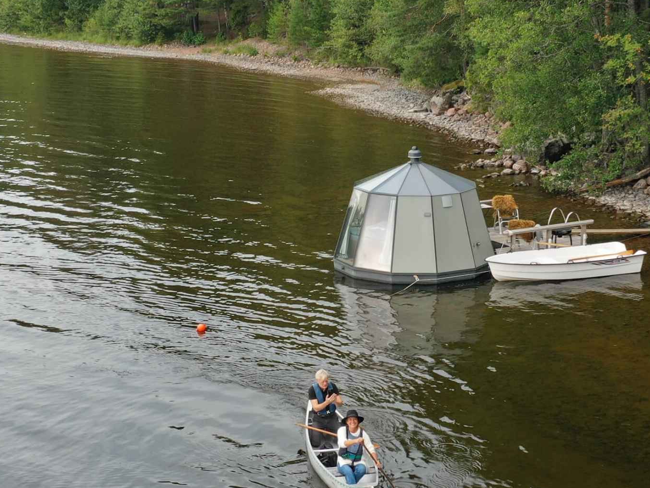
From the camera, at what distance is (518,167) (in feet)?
131

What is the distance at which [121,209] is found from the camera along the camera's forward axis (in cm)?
3293

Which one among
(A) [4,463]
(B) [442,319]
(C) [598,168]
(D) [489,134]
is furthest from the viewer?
(D) [489,134]

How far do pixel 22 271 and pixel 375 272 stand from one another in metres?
11.0

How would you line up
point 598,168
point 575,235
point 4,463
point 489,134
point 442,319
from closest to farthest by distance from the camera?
point 4,463 → point 442,319 → point 575,235 → point 598,168 → point 489,134

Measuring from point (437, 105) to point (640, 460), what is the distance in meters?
42.1

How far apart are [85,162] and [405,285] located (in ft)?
69.7

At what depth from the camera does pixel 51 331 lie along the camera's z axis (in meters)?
21.9

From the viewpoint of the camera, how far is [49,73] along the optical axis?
74.4 m

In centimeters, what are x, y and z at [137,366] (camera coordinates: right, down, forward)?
(-458, 297, 2020)

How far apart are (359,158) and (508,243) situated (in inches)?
593

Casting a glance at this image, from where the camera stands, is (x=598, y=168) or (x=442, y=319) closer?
(x=442, y=319)

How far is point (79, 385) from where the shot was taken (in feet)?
63.0

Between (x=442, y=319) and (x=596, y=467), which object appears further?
(x=442, y=319)

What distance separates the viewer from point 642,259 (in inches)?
1044

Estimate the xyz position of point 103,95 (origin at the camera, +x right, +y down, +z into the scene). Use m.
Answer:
(-16.66, -11.17, 62.21)

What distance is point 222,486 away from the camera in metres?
15.6

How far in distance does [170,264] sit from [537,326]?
455 inches

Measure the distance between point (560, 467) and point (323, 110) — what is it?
143 ft

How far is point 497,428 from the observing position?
17.8m

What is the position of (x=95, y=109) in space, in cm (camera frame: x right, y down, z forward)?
(-1554, -910, 5593)

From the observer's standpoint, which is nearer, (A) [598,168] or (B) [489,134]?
(A) [598,168]

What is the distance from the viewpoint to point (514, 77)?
36.4 metres
